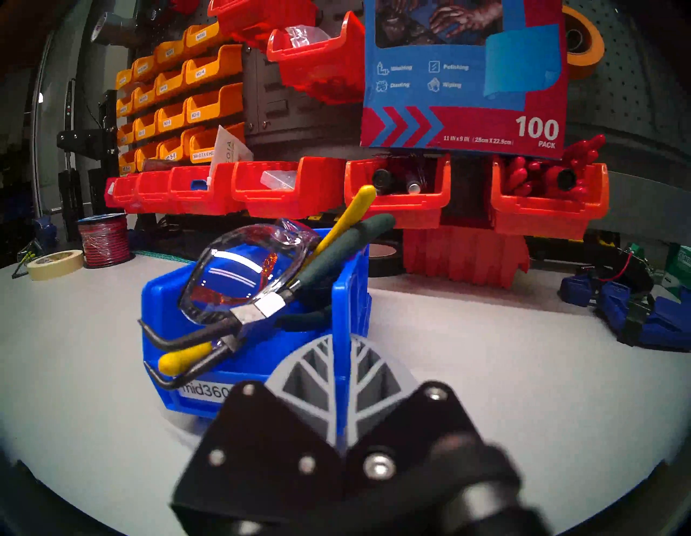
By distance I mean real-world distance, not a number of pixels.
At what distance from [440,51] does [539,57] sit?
3.28 inches

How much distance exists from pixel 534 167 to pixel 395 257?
0.20 metres

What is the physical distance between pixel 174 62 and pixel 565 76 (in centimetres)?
67.1

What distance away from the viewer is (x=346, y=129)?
1.422 ft

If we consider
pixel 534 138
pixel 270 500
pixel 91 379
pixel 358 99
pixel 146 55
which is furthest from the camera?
pixel 146 55

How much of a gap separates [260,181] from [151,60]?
0.45 metres

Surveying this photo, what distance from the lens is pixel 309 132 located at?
1.510ft

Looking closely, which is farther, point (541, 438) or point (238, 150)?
point (238, 150)

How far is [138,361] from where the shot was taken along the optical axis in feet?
0.59

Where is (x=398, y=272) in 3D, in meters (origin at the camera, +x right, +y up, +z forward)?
(0.081, -0.010, 0.365)

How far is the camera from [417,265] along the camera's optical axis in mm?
359

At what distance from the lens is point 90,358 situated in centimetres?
17.6

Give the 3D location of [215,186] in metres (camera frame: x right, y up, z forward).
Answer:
(-0.170, 0.107, 0.343)

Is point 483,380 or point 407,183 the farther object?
point 407,183

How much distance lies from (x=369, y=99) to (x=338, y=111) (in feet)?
0.75

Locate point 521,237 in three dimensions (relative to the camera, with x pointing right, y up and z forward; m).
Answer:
(0.203, 0.032, 0.277)

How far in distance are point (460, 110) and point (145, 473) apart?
0.32 m

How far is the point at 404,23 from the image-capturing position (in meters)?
0.19

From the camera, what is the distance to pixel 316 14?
14.99 inches

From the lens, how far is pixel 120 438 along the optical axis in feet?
0.38

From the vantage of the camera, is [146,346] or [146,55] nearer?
[146,346]

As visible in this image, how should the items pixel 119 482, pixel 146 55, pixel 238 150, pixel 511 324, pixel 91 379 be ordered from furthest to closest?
pixel 146 55 > pixel 238 150 > pixel 511 324 > pixel 91 379 > pixel 119 482

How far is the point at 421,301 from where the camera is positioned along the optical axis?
11.19 inches
